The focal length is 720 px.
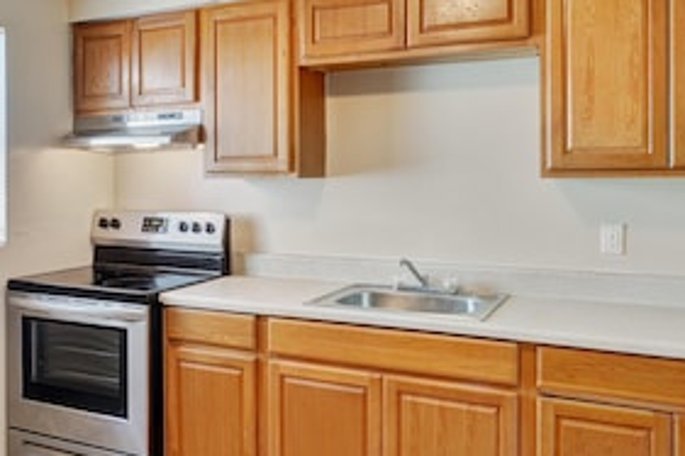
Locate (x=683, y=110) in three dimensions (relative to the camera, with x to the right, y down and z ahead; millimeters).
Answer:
(1052, -379, 2412)

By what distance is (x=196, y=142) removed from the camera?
3.18 meters

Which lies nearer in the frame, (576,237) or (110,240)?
(576,237)

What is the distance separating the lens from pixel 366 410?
103 inches

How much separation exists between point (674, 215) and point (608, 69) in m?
0.60

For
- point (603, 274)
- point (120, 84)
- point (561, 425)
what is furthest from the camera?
point (120, 84)

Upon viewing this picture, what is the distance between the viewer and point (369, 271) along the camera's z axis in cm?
318

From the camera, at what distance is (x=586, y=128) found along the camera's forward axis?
8.34 feet

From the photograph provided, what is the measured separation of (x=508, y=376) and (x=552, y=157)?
0.76 metres

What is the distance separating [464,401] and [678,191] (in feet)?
3.50

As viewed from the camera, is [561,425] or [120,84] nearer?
[561,425]

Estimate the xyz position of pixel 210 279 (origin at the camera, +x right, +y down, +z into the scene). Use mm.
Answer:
(-610, 227, 3268)

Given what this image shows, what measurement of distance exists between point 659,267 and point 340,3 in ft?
4.99

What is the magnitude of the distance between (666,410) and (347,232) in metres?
1.41

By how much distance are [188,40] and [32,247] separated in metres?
1.21

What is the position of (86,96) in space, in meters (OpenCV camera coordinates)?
(-1.27, -0.66, 3.41)

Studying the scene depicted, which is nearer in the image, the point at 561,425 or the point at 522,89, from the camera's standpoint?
the point at 561,425

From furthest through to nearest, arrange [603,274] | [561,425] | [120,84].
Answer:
[120,84] > [603,274] > [561,425]

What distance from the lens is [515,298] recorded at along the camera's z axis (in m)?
2.89

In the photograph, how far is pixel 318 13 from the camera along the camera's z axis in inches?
114

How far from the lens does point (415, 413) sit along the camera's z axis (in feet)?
8.37

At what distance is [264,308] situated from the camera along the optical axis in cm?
274

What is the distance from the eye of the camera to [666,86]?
2431 mm
